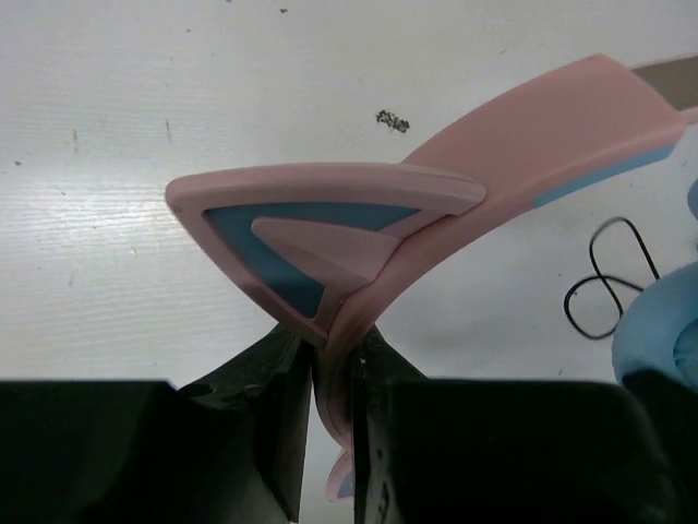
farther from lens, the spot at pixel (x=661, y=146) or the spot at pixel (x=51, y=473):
spot at pixel (x=661, y=146)
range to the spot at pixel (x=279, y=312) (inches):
3.8
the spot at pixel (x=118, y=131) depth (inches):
12.2
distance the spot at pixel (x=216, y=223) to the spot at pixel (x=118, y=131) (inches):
11.3
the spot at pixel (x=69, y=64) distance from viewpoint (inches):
11.8
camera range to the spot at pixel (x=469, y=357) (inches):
15.4
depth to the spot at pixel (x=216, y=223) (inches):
3.1
